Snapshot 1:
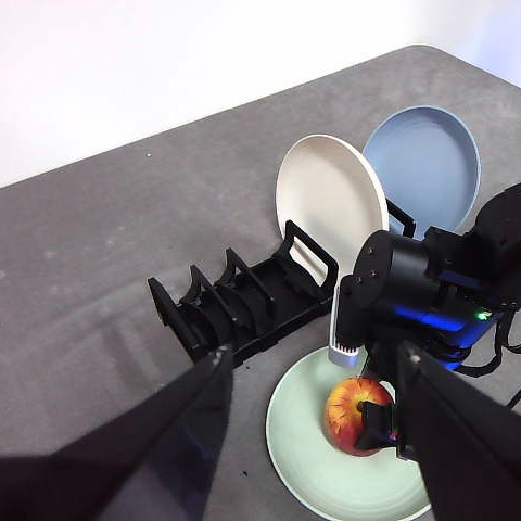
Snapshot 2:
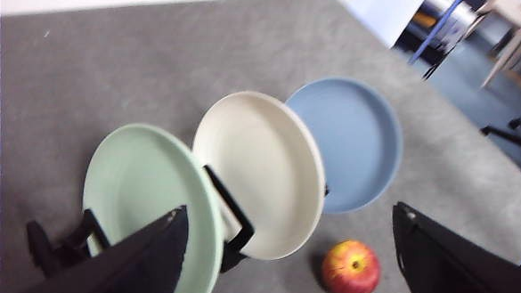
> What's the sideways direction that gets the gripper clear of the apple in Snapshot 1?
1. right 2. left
2
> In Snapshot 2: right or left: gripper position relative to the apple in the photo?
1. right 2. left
2
